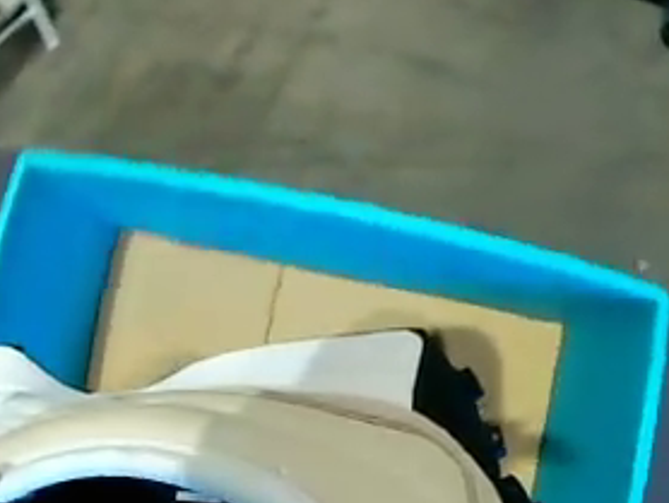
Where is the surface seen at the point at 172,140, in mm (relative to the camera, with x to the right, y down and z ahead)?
(-445, -295, 1282)

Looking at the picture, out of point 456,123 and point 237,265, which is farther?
point 456,123

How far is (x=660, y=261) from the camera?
1123 millimetres

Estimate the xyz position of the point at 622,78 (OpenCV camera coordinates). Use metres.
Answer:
(0.785, -0.548, 1.262)

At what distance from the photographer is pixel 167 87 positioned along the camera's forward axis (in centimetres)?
132.5

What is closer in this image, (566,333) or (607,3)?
(566,333)

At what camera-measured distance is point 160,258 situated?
1.233 ft

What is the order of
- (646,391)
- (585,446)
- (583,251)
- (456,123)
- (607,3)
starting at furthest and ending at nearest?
(607,3) > (456,123) > (583,251) > (585,446) > (646,391)

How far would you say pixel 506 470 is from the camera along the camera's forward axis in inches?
12.67

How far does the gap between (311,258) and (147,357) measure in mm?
149

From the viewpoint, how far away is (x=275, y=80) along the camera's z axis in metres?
1.30

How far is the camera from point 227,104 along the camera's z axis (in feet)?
4.25

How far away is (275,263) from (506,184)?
0.96 meters

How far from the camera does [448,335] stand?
34.8 centimetres

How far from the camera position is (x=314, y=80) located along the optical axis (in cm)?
129.5

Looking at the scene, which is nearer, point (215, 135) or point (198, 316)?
point (198, 316)

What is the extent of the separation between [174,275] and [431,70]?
1.10m

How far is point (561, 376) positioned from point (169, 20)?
59.20 inches

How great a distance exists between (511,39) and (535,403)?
125.2 cm

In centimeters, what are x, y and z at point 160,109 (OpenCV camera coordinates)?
(-50.3, -39.0, 130.9)

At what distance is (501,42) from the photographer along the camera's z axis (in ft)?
4.27

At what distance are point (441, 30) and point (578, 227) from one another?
2.212 ft

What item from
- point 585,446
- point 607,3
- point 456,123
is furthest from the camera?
point 607,3
